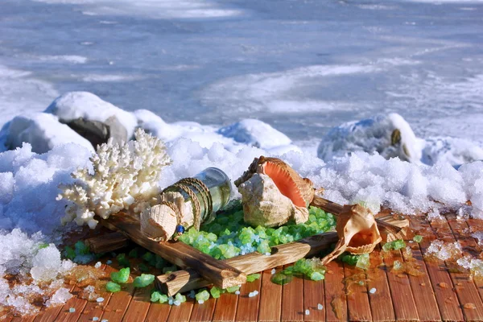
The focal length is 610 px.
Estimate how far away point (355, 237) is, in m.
2.54
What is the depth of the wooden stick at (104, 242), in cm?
260.9
